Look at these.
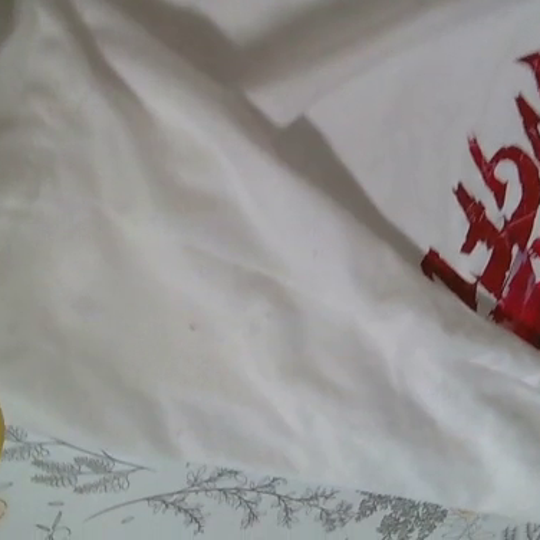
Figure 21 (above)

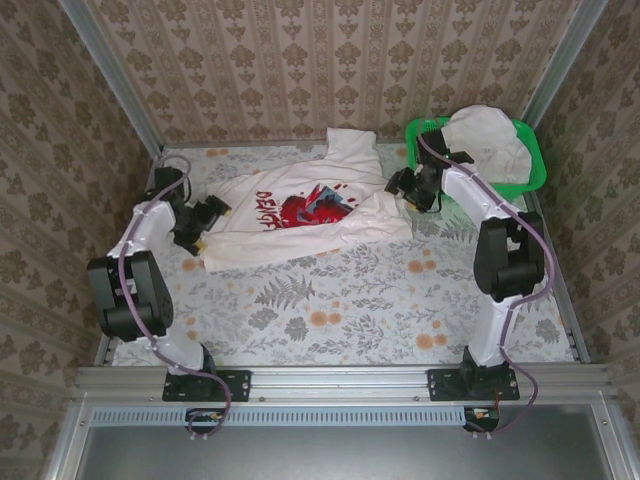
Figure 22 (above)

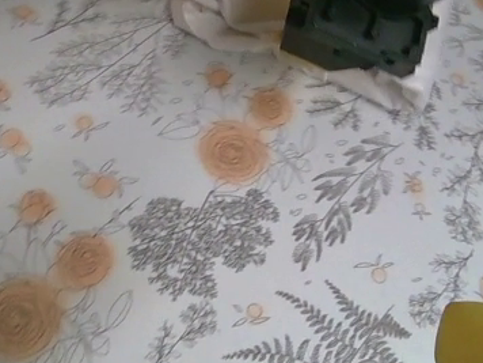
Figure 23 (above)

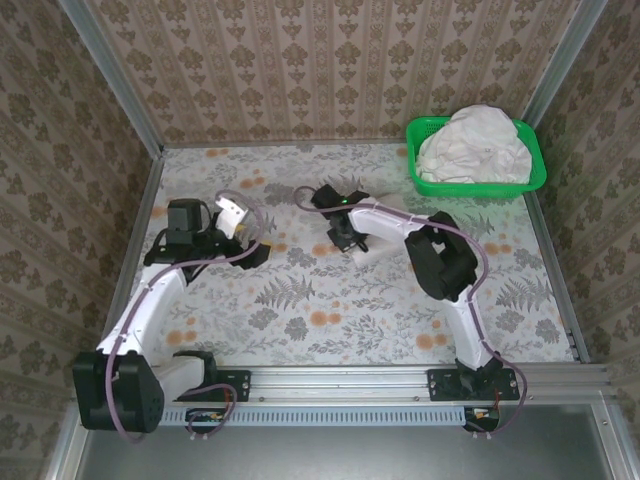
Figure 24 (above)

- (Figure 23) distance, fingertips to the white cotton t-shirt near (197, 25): 0.280 metres.
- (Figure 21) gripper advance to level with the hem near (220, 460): 0.081 metres.
